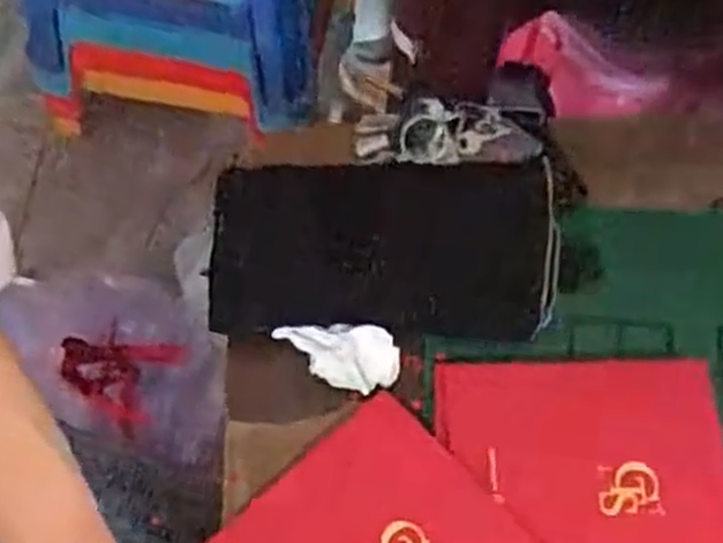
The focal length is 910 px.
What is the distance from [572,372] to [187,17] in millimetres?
737

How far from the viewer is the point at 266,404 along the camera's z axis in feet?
1.65

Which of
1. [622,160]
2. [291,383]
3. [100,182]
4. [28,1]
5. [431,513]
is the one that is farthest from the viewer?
[100,182]

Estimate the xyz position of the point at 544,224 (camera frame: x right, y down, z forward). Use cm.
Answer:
(10.6, -2.7, 53.1)

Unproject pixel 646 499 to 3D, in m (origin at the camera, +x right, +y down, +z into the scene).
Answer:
(0.141, 0.113, 0.446)

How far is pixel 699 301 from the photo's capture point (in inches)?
20.97

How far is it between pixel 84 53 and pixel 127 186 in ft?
0.66

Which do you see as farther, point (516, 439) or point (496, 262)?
point (496, 262)

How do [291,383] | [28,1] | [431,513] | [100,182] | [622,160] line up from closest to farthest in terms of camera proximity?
1. [431,513]
2. [291,383]
3. [622,160]
4. [28,1]
5. [100,182]

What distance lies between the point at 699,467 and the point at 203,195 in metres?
0.92

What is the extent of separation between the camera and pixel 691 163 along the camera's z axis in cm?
58.3

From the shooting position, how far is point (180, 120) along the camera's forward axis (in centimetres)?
121.2

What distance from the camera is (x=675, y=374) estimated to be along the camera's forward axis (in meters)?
0.47

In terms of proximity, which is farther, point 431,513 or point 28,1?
point 28,1

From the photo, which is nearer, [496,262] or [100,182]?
[496,262]

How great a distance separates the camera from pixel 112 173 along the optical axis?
1.24 meters

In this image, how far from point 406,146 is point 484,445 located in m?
0.20

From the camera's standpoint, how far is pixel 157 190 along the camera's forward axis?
4.101 feet

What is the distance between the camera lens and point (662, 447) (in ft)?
1.49

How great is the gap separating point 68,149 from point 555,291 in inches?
33.76

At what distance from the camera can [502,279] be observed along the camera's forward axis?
0.53m

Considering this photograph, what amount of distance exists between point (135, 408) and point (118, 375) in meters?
0.05

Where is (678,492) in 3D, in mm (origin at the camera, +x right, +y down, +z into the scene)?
(156, 109, 443)
